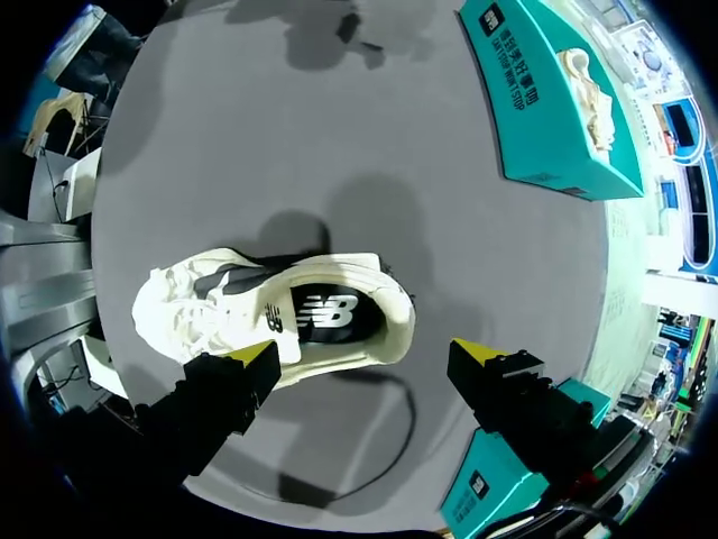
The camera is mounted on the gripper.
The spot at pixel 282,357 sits 15.7cm from the camera.
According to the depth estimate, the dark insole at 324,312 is 20.1cm from the camera.
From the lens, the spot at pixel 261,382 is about 8.4cm away.
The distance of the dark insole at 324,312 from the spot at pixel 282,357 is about 5.7cm.
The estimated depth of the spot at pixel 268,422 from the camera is 23.9cm.
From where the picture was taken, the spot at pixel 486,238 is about 26.7cm away.
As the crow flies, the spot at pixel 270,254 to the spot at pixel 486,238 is 25.0cm.
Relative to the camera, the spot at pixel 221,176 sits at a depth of 21.4cm.
